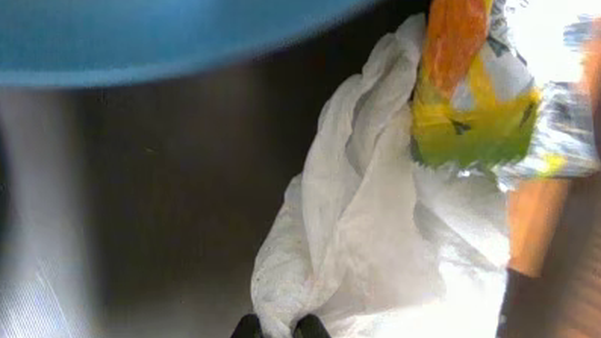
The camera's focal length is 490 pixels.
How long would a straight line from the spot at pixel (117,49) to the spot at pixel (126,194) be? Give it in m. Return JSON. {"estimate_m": 0.047}
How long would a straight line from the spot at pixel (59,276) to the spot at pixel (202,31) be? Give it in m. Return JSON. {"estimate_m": 0.069}
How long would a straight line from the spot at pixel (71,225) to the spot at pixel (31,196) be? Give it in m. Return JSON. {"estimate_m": 0.011}
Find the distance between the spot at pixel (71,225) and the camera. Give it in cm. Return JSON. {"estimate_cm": 11.5}
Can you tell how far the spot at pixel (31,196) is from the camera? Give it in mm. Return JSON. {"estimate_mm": 112}
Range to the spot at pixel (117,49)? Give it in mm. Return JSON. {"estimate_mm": 82}
